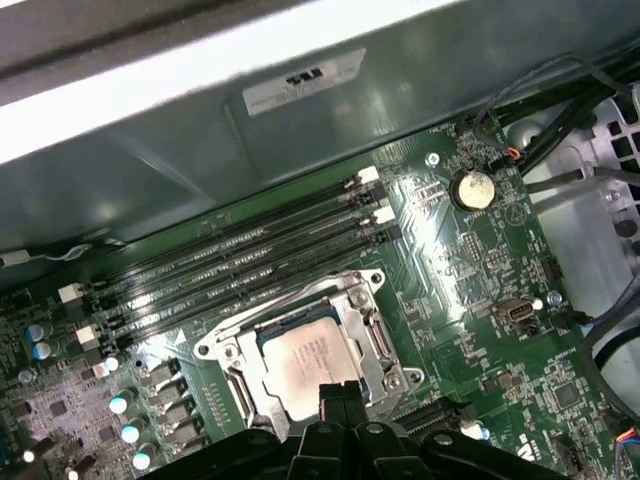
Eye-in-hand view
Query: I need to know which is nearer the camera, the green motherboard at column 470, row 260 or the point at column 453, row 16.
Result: The point at column 453, row 16
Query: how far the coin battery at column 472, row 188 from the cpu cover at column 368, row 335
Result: 9.3cm
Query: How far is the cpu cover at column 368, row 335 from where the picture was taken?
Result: 19.9cm
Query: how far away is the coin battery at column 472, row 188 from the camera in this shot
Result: 20.6cm
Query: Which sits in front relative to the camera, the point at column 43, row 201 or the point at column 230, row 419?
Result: The point at column 43, row 201
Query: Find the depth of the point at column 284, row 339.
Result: 19.3cm
